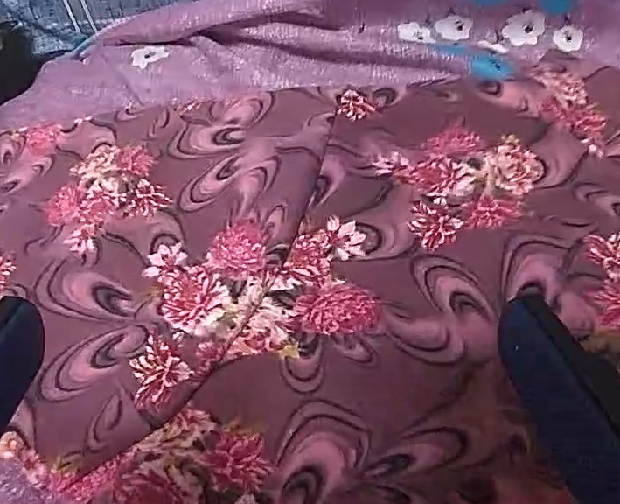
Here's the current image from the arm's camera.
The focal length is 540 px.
The point at x=588, y=318 — depth?
1) 16 cm 2) 25 cm 3) 38 cm 4) 10 cm
1) 16 cm
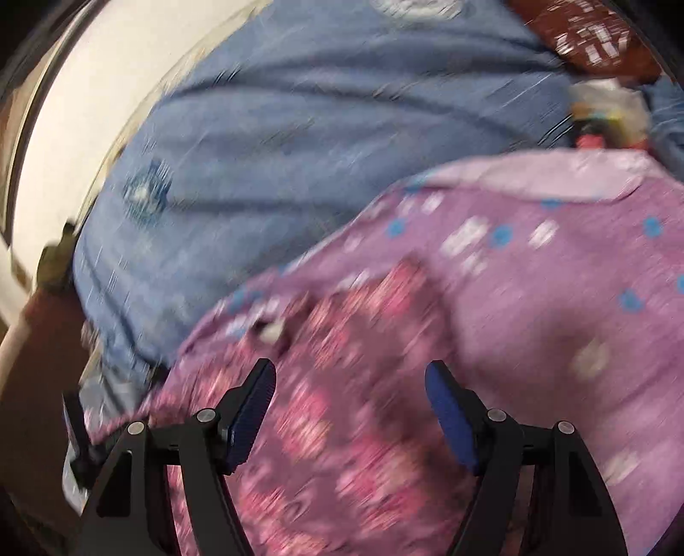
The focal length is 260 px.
The point at x=458, y=292 — depth?
1) 5 cm 2) 10 cm 3) 20 cm 4) 41 cm
3) 20 cm
